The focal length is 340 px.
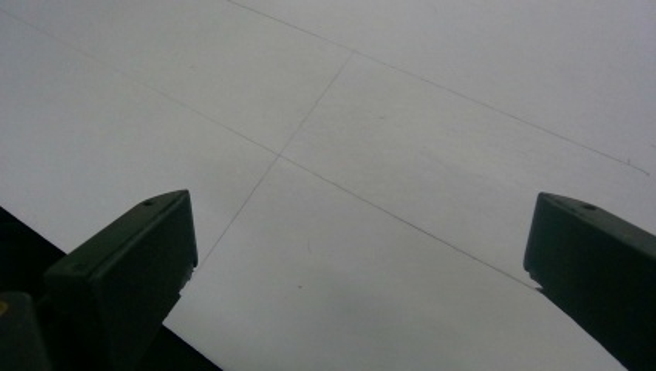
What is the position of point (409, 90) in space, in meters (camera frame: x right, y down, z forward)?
(0.053, -0.061, 0.217)

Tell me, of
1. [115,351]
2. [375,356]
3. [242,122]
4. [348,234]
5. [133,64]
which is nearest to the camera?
[115,351]

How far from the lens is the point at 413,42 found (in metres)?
0.231

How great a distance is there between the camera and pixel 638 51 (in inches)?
8.62

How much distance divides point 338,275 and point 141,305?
0.119 meters

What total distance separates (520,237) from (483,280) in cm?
3.2

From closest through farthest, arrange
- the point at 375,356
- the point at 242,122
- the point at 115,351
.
the point at 115,351
the point at 375,356
the point at 242,122

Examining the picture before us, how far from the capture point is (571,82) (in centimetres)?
21.3

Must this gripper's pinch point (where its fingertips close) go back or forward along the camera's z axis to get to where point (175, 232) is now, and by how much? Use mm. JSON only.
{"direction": "back", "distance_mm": 33}

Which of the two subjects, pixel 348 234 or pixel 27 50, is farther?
pixel 27 50

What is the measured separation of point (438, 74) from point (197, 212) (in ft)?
0.570

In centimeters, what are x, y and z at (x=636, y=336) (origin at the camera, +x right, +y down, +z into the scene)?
(5.8, 2.9, 6.3)

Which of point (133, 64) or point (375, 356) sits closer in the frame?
point (375, 356)

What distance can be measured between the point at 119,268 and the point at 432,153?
0.571ft

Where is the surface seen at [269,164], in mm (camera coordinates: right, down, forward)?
(-34, -12, 201)

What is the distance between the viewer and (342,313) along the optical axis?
0.168 meters

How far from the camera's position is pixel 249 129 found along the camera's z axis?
0.693 ft

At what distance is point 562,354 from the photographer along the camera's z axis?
0.157 m

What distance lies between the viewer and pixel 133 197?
19.7cm

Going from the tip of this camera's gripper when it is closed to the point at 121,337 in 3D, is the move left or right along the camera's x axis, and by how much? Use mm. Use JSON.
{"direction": "left", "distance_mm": 46}

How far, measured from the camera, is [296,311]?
0.170 meters

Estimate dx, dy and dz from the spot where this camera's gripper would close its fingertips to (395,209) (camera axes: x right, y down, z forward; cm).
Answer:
(2.9, 0.7, 7.5)

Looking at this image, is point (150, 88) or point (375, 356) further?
point (150, 88)

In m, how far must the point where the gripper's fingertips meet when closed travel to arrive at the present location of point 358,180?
0.084

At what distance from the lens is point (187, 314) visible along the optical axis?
0.562 ft

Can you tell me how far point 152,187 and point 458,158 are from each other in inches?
7.15

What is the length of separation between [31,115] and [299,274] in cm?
20.9
